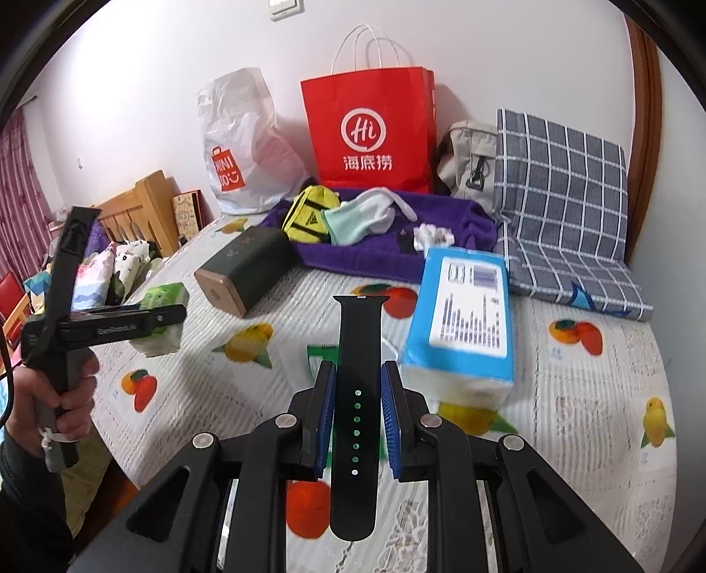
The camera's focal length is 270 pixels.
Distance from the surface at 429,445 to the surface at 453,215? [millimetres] Approximately 431mm.
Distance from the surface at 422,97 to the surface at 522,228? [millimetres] Approximately 271mm.
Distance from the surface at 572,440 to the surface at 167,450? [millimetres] Approximately 394mm.
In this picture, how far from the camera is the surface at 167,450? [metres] 0.196m, roughly.
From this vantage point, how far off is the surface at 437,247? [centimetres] 29.1cm.
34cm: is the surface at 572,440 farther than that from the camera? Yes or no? no
